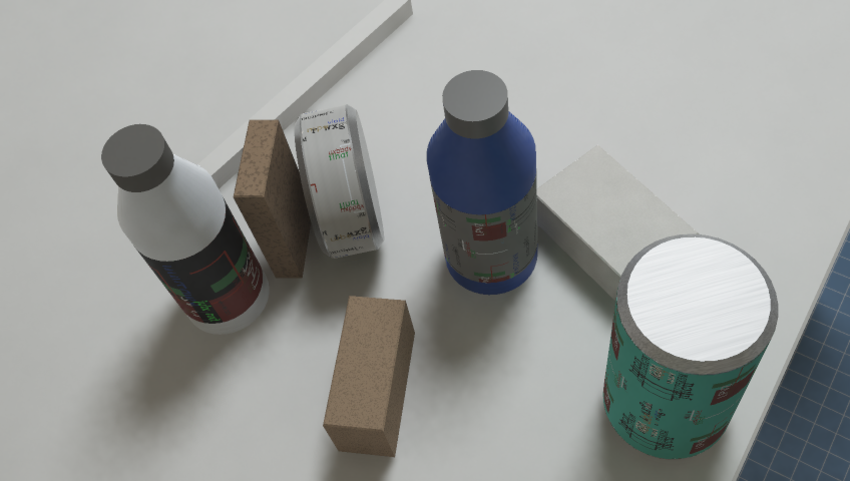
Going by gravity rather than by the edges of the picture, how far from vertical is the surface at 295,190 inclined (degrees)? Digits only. 0
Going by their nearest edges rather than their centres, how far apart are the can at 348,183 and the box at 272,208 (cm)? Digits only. 0.6
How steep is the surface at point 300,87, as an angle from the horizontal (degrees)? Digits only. 1
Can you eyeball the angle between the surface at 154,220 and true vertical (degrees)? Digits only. 23
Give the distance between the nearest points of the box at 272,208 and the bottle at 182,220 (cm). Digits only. 0.5
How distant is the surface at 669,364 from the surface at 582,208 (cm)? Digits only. 15.9
